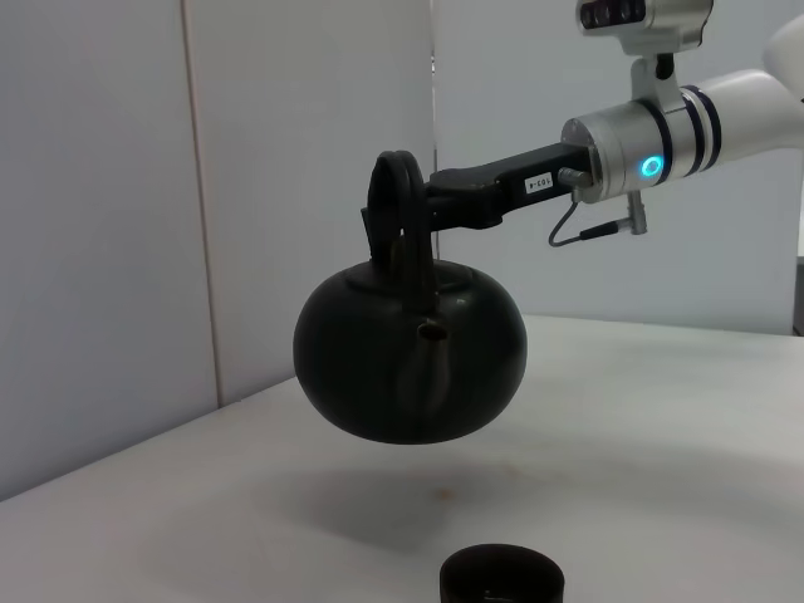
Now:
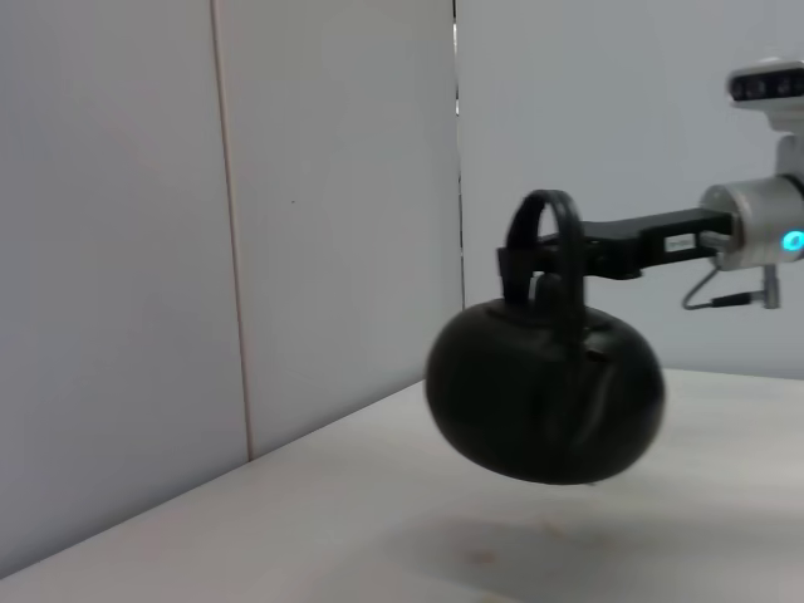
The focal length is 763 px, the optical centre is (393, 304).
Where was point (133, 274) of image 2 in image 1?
[97, 217]
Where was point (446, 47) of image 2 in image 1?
out of view
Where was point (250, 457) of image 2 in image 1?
[220, 405]
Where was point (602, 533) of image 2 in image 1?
[560, 472]
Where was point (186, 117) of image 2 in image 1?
[150, 58]
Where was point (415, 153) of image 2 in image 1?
[388, 105]
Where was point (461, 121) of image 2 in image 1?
[437, 71]
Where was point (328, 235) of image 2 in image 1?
[299, 185]
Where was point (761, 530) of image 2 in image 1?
[715, 470]
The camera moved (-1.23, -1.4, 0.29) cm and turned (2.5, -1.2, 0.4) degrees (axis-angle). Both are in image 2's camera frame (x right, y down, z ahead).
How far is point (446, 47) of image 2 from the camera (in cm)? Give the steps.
Same point in image 1: out of view, so can't triangulate
Depth ~ 89.8 cm
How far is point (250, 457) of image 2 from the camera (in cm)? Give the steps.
Same point in image 1: (220, 405)
Lens distortion: small
Corrected for the turn = (220, 405) rotated by (-2.5, 1.2, -0.4) degrees = (236, 440)
Disparity in y = 440 - 457 = -17 px
Pixels from centre = 440 - 304 = 136 px
Depth = (focal length * move down - pixels from centre * move ahead) / disparity = (763 * (-1.4) - 136 * 0.29) / (-17) = (-1068.2 - 39.44) / (-17) = -1107.64 / (-17) = 65.2 cm
